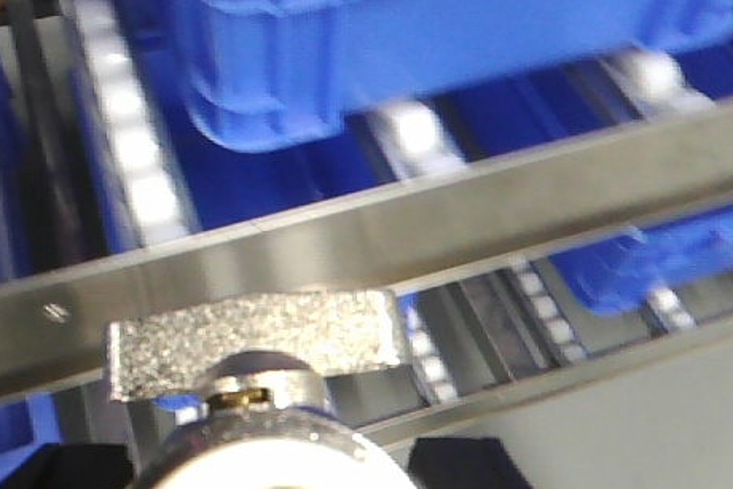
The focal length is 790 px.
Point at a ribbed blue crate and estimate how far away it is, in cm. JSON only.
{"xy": [305, 23], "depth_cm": 37.1}
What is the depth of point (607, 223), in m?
0.44
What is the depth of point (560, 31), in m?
0.43
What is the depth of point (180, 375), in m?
0.13
